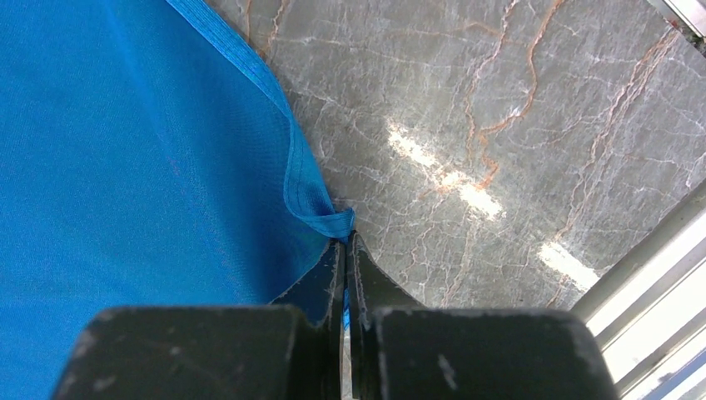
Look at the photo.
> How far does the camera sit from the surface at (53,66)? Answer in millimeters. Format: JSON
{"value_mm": 129}
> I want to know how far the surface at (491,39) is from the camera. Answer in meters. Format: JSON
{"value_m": 0.131}
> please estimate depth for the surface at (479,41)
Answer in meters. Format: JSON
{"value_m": 0.131}
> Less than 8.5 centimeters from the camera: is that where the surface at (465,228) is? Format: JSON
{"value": false}
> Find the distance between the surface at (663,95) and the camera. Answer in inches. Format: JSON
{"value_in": 5.5}
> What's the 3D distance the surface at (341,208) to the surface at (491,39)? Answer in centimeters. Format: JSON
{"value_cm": 8.5}
